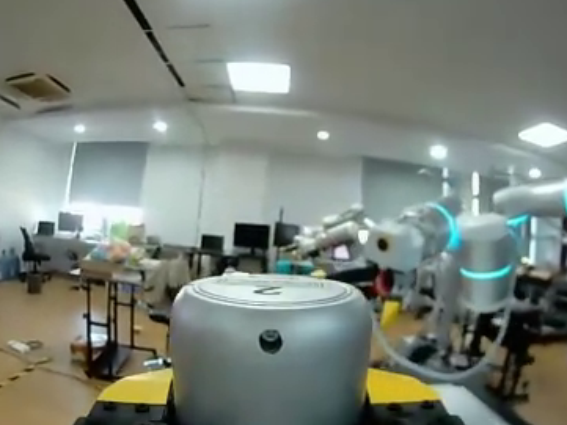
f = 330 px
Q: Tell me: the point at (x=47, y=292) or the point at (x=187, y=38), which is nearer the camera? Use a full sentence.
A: Between the point at (x=47, y=292) and the point at (x=187, y=38), the lens is nearest to the point at (x=187, y=38).
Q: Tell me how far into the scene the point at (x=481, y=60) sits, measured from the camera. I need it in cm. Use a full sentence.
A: Along the camera's viewing axis, the point at (x=481, y=60) is 230 centimetres out.
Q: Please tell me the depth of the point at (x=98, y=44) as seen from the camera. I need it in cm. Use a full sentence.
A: From where the picture was taken, the point at (x=98, y=44) is about 239 centimetres away.
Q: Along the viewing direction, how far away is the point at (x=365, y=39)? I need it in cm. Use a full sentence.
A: Along the camera's viewing axis, the point at (x=365, y=39) is 239 centimetres out.
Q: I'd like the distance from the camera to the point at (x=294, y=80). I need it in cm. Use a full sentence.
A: The point at (x=294, y=80) sits 326 centimetres from the camera.
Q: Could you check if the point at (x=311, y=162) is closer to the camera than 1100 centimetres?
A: yes
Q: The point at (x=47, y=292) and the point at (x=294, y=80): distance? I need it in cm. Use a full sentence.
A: distance from the point at (x=47, y=292) to the point at (x=294, y=80) is roughly 415 centimetres
